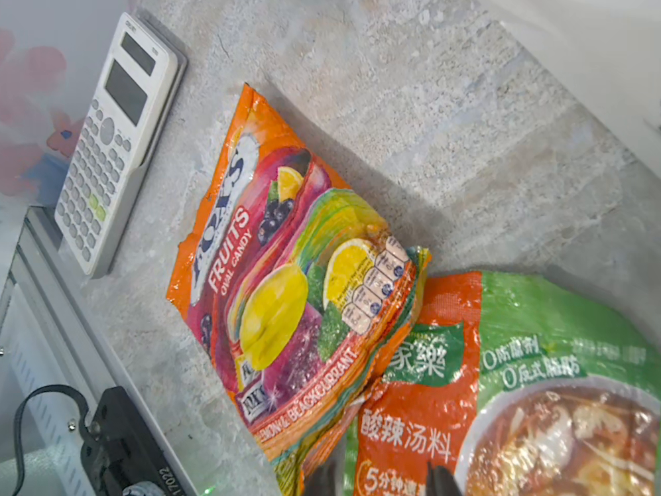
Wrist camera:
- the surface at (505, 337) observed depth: 16.3 cm
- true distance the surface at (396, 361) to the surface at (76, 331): 31.1 cm
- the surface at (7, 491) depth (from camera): 46.9 cm
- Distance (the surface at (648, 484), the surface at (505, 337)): 6.1 cm
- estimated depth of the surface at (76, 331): 39.6 cm
